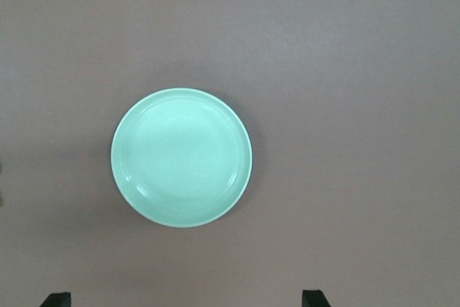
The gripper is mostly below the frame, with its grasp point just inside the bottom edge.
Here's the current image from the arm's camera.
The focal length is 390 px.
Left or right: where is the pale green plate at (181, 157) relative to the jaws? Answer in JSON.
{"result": "left"}

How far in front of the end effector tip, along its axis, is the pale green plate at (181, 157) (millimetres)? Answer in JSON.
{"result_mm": 410}

